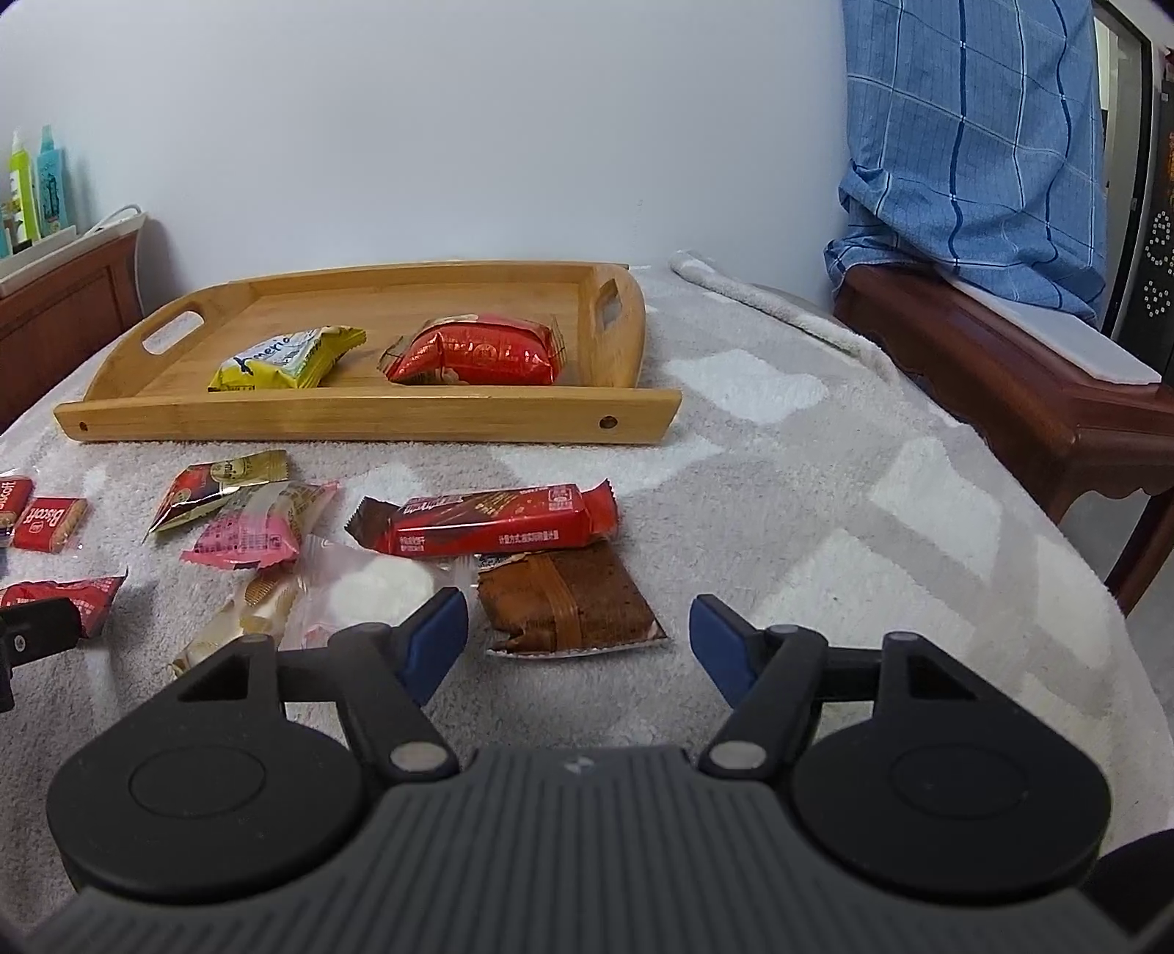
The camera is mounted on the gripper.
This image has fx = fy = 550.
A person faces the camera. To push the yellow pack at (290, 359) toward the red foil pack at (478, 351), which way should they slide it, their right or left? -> Left.
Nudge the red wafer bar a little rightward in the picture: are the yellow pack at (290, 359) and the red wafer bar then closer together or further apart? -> Further apart.
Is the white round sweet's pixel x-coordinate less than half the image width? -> Yes.
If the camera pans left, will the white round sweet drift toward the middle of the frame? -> Yes.
